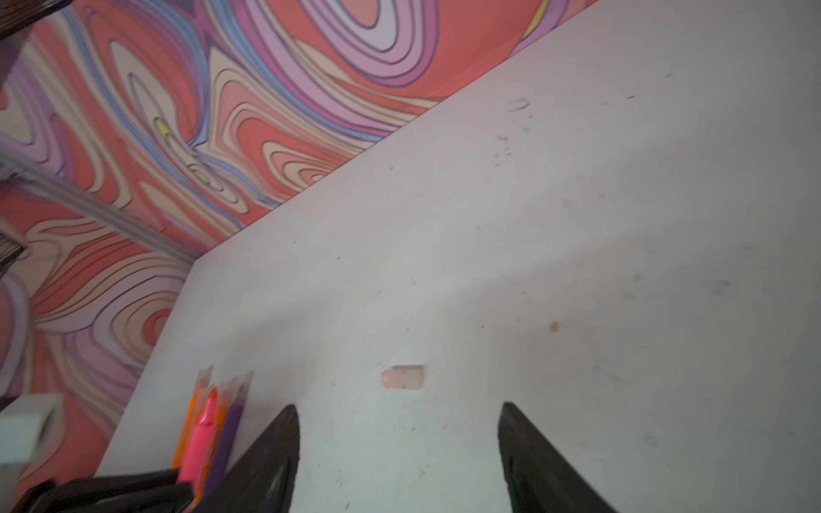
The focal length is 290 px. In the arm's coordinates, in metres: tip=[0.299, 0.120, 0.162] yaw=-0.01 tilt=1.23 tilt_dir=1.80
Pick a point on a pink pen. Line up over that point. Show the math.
Pink pen: at (201, 439)
Spot straight below the gripper: (514, 462)
Gap right in the image ≈ -0.212 m
Gap up in the image ≈ 0.019 m
Image right, in the arm's axes = (cos(yaw), sin(yaw)) = (cos(-0.01), sin(-0.01)) = (1.000, -0.010)
Image up, in the arm's axes = (-sin(yaw), cos(yaw)) = (0.010, 1.000)
Move = gap right * image right + gap up * image up = -0.212 * (1.000, -0.010) + 0.019 * (0.010, 1.000) = (-0.212, 0.021) m
Target = tip + move = (0.299, 0.120) + (-0.212, 0.021) = (0.087, 0.141) m
Distance to move = sqrt((-0.212)^2 + 0.021^2) = 0.213 m
Already lined up (within 0.02 m)? 0.213 >= 0.02, so no
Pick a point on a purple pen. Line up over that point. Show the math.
Purple pen: at (235, 412)
Spot straight below the gripper: (514, 462)
Gap right in the image ≈ -0.333 m
Gap up in the image ≈ 0.069 m
Image right, in the arm's axes = (cos(yaw), sin(yaw)) = (cos(-0.01), sin(-0.01)) = (1.000, -0.010)
Image up, in the arm's axes = (-sin(yaw), cos(yaw)) = (0.010, 1.000)
Move = gap right * image right + gap up * image up = -0.333 * (1.000, -0.010) + 0.069 * (0.010, 1.000) = (-0.332, 0.072) m
Target = tip + move = (0.299, 0.120) + (-0.332, 0.072) = (-0.033, 0.192) m
Distance to move = sqrt((-0.332)^2 + 0.072^2) = 0.340 m
Already lined up (within 0.02 m)? 0.340 >= 0.02, so no
